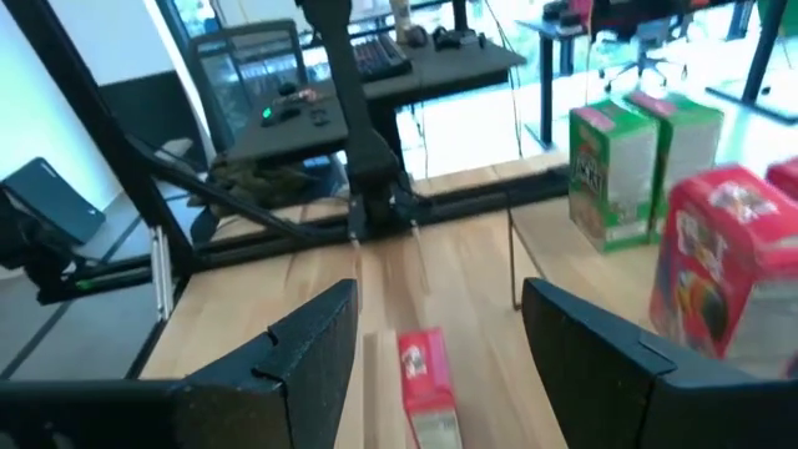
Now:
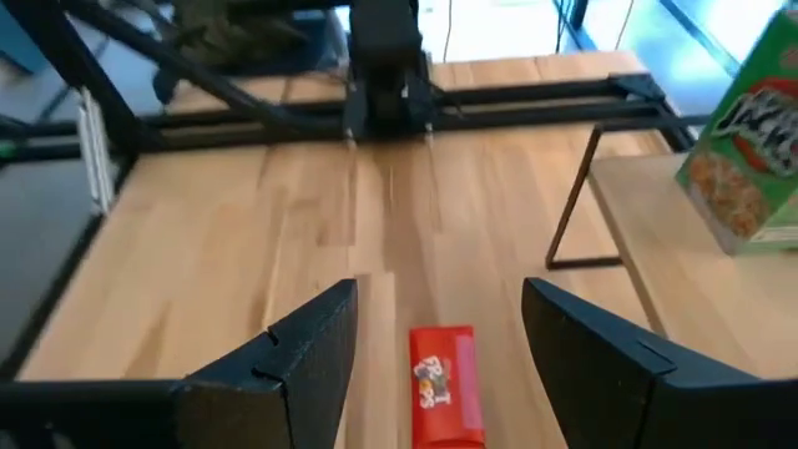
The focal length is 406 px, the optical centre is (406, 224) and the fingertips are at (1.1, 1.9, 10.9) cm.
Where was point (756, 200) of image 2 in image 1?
[597, 214]
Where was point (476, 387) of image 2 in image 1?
[444, 362]
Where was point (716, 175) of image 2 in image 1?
[580, 206]
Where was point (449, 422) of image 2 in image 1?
[426, 385]
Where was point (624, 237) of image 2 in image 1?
[536, 258]
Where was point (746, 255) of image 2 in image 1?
[612, 252]
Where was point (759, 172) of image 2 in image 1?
[593, 197]
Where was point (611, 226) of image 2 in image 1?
[529, 254]
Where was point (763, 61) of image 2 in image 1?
[575, 137]
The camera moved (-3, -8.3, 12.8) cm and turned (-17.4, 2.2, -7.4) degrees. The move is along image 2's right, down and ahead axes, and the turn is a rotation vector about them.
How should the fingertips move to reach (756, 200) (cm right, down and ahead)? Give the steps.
Same point in image 1: (597, 214)
Lens distortion: small
With the camera's turn undone = (597, 214) rotated by (17.4, -2.2, 7.4) degrees = (594, 113)
Shift in x = 594 - 756 = -162 px
Pixels from centre = 594 - 406 = 188 px
Depth = (focal length * move right - pixels from centre * move ahead) / shift = (406 * (-3) - 188 * 12.8) / (-162) = (-1218 - 2406.4) / (-162) = -3624.4 / (-162) = 22.4 cm
Right of the camera ≈ 19.5 cm
Down from the camera ≈ -1.4 cm
Offset = (right, down, depth) - fingertips = (19.5, -1.4, 22.4) - (1.1, 1.9, 10.9) = (18.4, -3.3, 11.5) cm
Between the fingers? no
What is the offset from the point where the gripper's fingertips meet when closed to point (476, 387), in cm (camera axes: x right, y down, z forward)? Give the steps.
Same point in image 1: (444, 362)
Lens distortion: small
With the camera's turn undone = (444, 362) rotated by (17.4, -2.2, 7.4) degrees = (417, 236)
Shift in y = 236 - 387 = -151 px
Pixels from centre = 236 - 224 = 12 px
Depth = (focal length * move down - pixels from centre * move ahead) / shift = (406 * (-8.3) - 12 * 12.8) / (-151) = (-3369.8 - 153.6) / (-151) = -3523.4 / (-151) = 23.3 cm
Right of the camera = (x - centre x) * depth / focal length = (476 - 406) * 23.3 / 406 = 4.0 cm
Down from the camera = (y - centre y) * depth / focal length = (387 - 224) * 23.3 / 406 = 9.4 cm
Offset = (right, down, depth) - fingertips = (4.0, 9.4, 23.3) - (1.1, 1.9, 10.9) = (2.9, 7.5, 12.4) cm
Between the fingers? no
